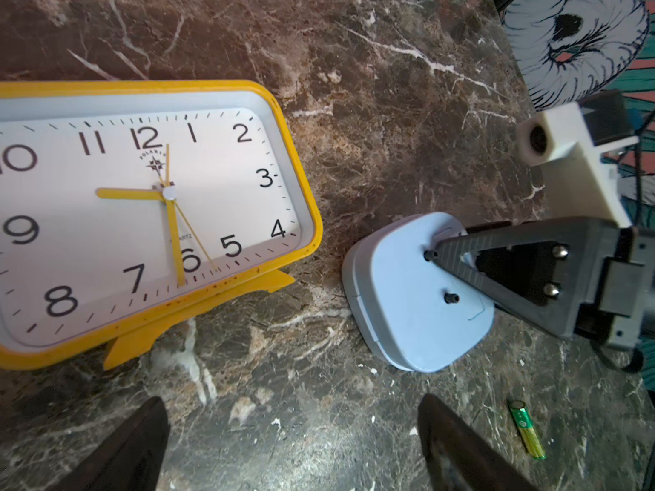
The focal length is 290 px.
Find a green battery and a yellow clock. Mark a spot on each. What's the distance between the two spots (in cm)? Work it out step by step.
Green battery: at (526, 428), depth ≈ 26.9 cm
Yellow clock: at (109, 220), depth ≈ 12.3 cm
Gap in the image plane ≈ 34.4 cm
Depth gap = 26.9 − 12.3 = 14.6 cm
Distance = √(gap in the image plane² + depth gap²) = √(34.4² + 14.6²) = 37.4 cm
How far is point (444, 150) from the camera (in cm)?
32.2
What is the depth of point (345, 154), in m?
0.244
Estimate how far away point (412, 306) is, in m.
0.186
